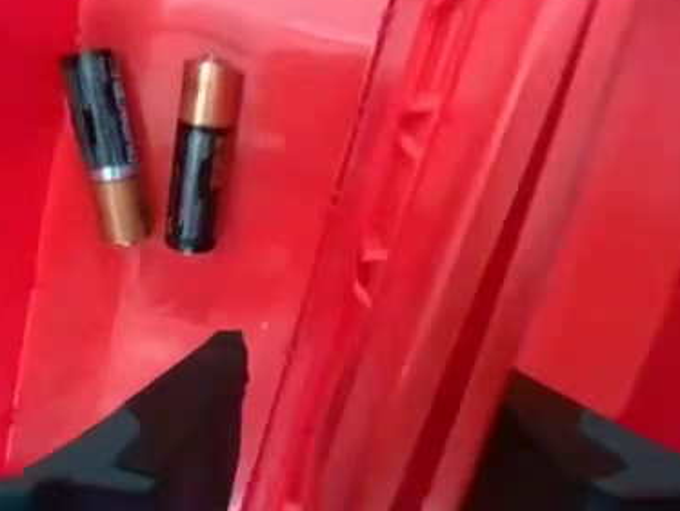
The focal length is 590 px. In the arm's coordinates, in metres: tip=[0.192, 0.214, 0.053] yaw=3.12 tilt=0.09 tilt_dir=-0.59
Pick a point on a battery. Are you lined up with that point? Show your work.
Battery: pixel (210, 86)
Where the gripper would land: (340, 353)
Gap right in the image ≈ -0.031 m
Gap up in the image ≈ 0.045 m
Image right, in the arm's axes = (cos(yaw), sin(yaw)) = (cos(3.12), sin(3.12)) = (-1.000, 0.022)
Image up, in the arm's axes = (-sin(yaw), cos(yaw)) = (-0.022, -1.000)
Move = gap right × image right + gap up × image up = -0.031 × (-1.000, 0.022) + 0.045 × (-0.022, -1.000) = (0.030, -0.046) m
Goal = tip + move = (0.192, 0.214) + (0.030, -0.046) = (0.222, 0.168) m
Distance to move = √(0.030² + (-0.046)²) = 0.055 m
Lined up (within 0.02 m)? 0.055 ≥ 0.02, so no
